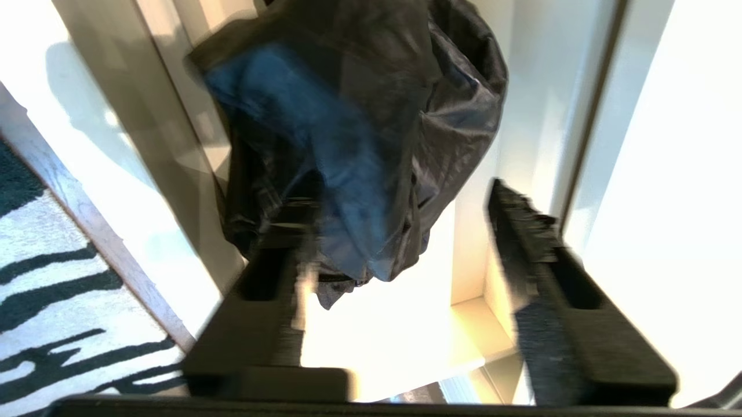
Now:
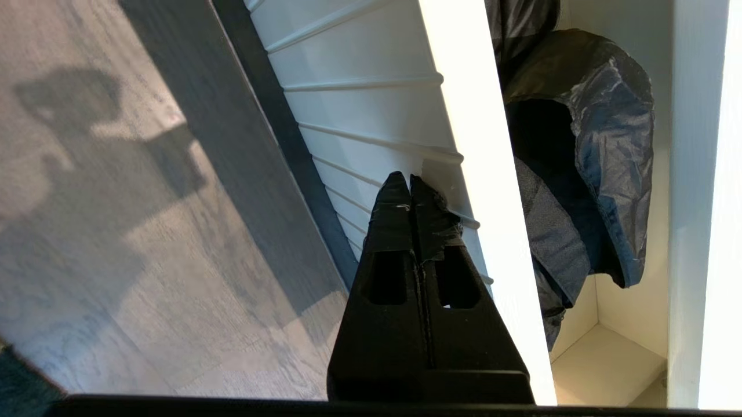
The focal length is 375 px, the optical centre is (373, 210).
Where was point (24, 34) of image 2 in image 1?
out of view
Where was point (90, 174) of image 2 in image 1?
out of view
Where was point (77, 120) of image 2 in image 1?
out of view
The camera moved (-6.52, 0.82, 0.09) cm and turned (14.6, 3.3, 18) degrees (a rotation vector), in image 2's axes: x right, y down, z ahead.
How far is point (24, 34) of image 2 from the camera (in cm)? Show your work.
Same point in image 1: out of view, so can't triangulate
Depth by eye ≈ 35.1 cm
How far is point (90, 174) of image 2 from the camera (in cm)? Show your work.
Same point in image 1: out of view, so can't triangulate
Depth by eye ≈ 40.0 cm
